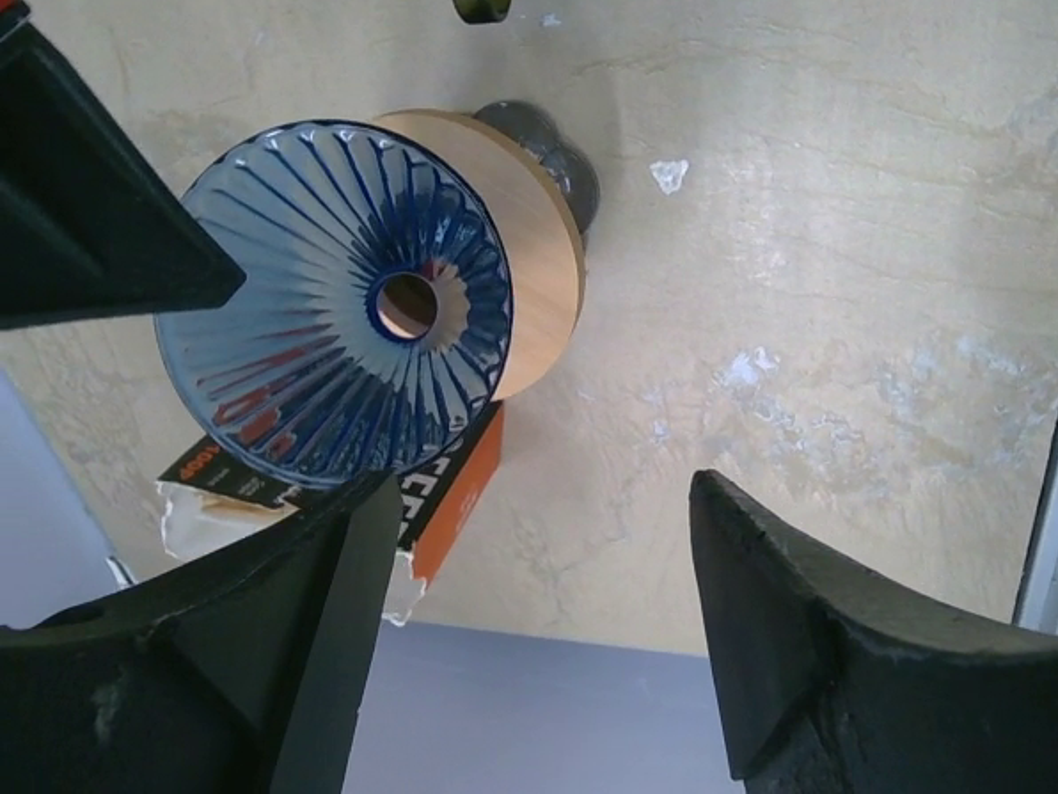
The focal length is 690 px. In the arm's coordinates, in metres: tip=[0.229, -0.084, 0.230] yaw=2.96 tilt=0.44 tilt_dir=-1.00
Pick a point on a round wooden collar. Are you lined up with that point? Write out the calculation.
Round wooden collar: at (526, 206)
Spot straight below the gripper: (694, 211)
Offset right in the image ≈ -0.047 m
Offset up in the image ≈ 0.024 m
Image right, in the arm's axes = (cos(yaw), sin(yaw)) = (cos(2.96), sin(2.96)) = (-0.984, 0.181)
Image up, in the arm's axes = (-sin(yaw), cos(yaw)) = (-0.181, -0.984)
Move = offset right · image right + offset up · image up = -0.047 · (-0.984, 0.181) + 0.024 · (-0.181, -0.984) = (0.042, -0.032) m
Target = tip + move = (0.229, -0.084) + (0.042, -0.032) = (0.271, -0.116) m
Length of the move = √(0.042² + (-0.032)²) = 0.053 m
Lined up (within 0.02 m)? 0.053 ≥ 0.02, so no
